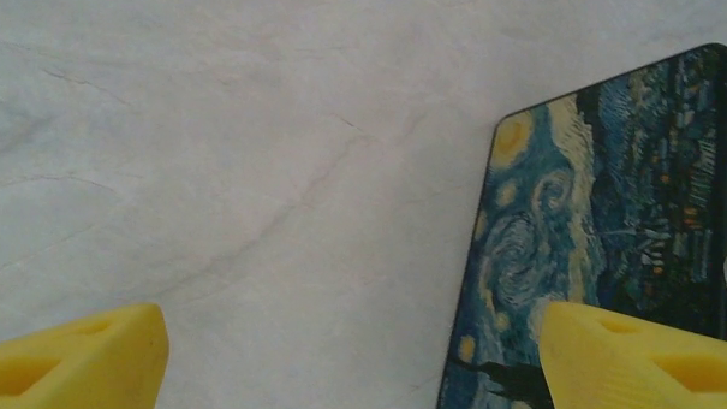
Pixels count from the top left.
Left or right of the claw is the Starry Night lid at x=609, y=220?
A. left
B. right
B.
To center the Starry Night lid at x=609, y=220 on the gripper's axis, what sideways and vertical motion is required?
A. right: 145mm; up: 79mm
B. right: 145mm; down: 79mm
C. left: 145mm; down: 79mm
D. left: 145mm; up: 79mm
B.
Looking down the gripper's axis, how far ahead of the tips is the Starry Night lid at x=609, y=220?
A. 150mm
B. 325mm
A.
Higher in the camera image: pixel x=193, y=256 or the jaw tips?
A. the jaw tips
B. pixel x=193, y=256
B.
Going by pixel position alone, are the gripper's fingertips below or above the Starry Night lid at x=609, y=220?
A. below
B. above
A.
